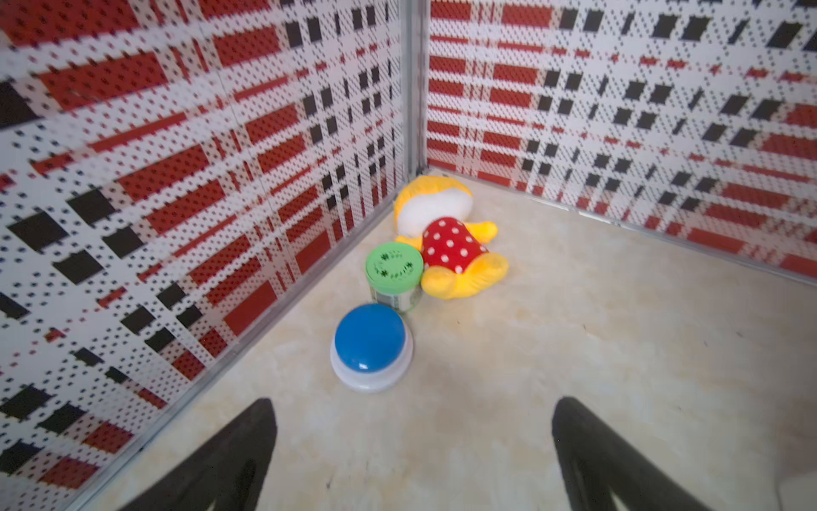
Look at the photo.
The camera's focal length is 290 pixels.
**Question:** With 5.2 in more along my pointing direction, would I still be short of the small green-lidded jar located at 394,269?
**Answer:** Yes

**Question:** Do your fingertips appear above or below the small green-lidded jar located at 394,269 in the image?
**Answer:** In the image, the fingertips are below the small green-lidded jar located at 394,269.

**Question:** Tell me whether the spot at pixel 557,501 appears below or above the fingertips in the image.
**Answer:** In the image, the spot at pixel 557,501 is below the fingertips.

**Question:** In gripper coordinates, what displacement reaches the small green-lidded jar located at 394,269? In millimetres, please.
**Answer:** In the end effector's own frame, reaching the small green-lidded jar located at 394,269 takes a move of 21 mm left, 77 mm down and 224 mm forward.

